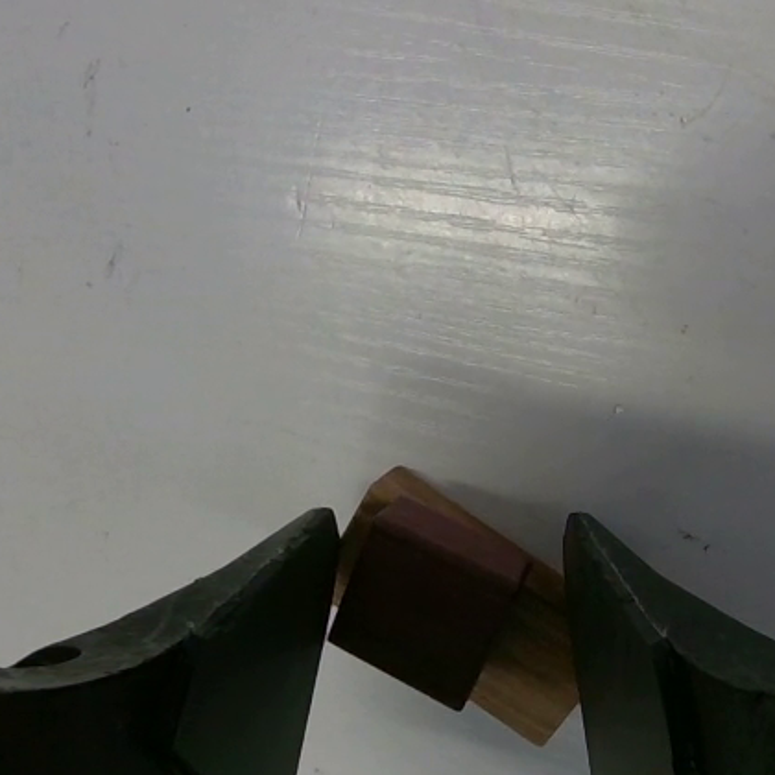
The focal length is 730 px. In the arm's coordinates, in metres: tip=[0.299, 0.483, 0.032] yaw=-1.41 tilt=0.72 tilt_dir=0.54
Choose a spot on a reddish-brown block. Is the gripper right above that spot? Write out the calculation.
Reddish-brown block: pixel (432, 589)
Going straight down, the gripper lands at: (447, 530)
Error right in the image ≈ 0.003 m
Error up in the image ≈ -0.006 m
Image right, in the arm's axes = (cos(yaw), sin(yaw)) = (cos(-1.41), sin(-1.41)) = (0.160, -0.987)
Image up, in the arm's axes = (-sin(yaw), cos(yaw)) = (0.987, 0.160)
Move = error right · image right + error up · image up = 0.003 · (0.160, -0.987) + (-0.006) · (0.987, 0.160) = (-0.005, -0.004) m
Target = tip + move = (0.299, 0.483) + (-0.005, -0.004) = (0.294, 0.479) m
Distance to move = √((-0.005)² + (-0.004)²) = 0.006 m
Lined up (within 0.02 m)? 0.006 < 0.02, so yes
